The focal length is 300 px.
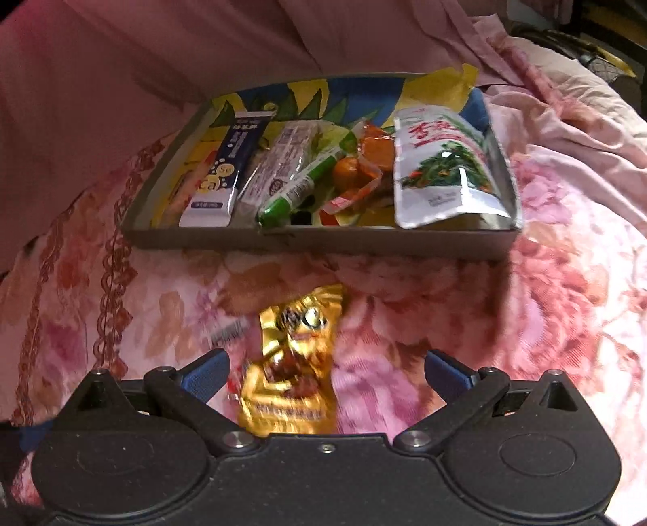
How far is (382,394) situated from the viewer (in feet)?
0.56

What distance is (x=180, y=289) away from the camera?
238mm

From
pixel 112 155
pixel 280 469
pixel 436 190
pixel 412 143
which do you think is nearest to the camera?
pixel 280 469

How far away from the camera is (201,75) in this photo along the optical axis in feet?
1.34

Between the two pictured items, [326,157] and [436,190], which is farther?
[326,157]

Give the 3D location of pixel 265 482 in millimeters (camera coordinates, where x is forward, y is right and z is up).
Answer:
(45, -11, -37)

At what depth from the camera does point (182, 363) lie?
20.3cm

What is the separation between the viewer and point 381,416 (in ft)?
0.54

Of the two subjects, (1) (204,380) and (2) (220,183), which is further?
(2) (220,183)

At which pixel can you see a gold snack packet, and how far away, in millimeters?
[291, 364], 179 millimeters

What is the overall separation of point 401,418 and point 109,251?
13.16 inches

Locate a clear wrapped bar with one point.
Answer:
[279, 161]

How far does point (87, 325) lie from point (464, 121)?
415 millimetres

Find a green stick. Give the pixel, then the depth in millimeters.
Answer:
(299, 189), 211 millimeters

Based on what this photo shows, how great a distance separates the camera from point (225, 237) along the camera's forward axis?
0.23 meters

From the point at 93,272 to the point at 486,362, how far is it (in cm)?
38.4

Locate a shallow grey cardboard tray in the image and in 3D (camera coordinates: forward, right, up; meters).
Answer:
[323,242], at (0.212, -0.002, 0.026)

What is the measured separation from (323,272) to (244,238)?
6.7cm

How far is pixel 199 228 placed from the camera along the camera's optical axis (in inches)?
8.76

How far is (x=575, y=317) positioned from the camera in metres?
0.15

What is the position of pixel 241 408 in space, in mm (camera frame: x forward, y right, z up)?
(170, -53, -80)
